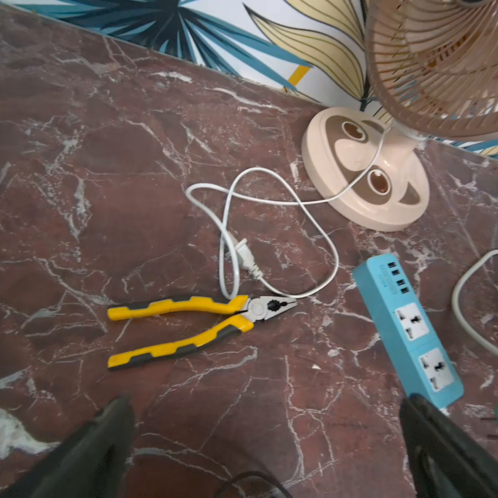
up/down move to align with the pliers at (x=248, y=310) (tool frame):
Down: 8.6 cm.
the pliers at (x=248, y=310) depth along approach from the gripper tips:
15.6 cm.
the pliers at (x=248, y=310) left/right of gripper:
Left.
